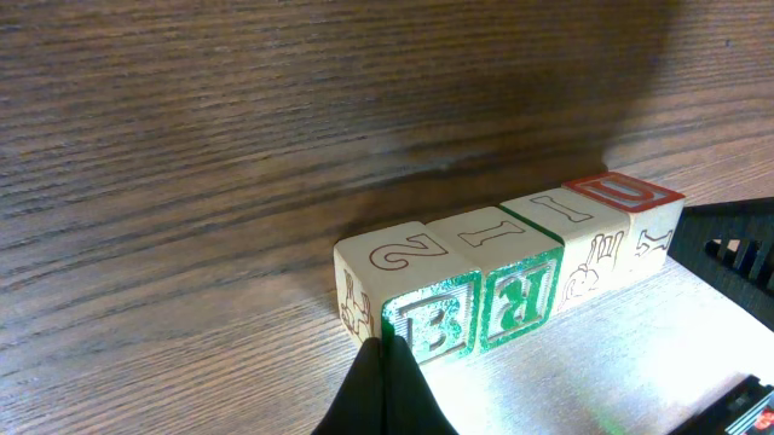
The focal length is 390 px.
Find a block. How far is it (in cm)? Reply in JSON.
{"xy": [514, 255], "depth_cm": 10.8}
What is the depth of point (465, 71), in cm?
11.1
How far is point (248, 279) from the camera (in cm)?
10.6
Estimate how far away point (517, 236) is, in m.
0.12
